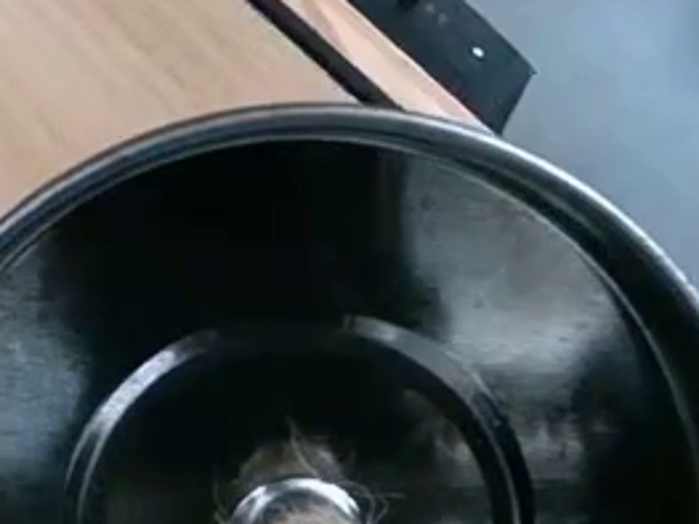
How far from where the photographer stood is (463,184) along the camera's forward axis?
2.86 inches

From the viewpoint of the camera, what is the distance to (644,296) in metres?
0.07

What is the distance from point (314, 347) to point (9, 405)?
0.03 meters

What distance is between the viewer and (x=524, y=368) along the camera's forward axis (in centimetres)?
7.7

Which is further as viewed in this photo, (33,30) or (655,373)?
(33,30)

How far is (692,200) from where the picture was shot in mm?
1304

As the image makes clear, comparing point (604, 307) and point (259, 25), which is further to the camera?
point (259, 25)

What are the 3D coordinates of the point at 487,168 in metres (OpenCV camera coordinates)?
(0.011, -0.007, 0.071)

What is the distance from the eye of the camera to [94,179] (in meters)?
0.06

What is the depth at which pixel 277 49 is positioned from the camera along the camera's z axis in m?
0.22

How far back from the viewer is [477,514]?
7.8 centimetres

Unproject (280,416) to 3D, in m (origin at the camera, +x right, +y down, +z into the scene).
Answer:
(-0.006, 0.013, 0.073)

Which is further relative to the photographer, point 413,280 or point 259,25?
point 259,25

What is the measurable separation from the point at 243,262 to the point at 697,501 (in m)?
0.04

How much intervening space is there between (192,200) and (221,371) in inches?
0.58

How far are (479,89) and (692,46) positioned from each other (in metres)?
0.72

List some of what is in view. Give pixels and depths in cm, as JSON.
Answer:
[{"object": "squat silver holder", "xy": [306, 426], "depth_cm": 7.4}]

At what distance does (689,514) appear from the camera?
79 mm
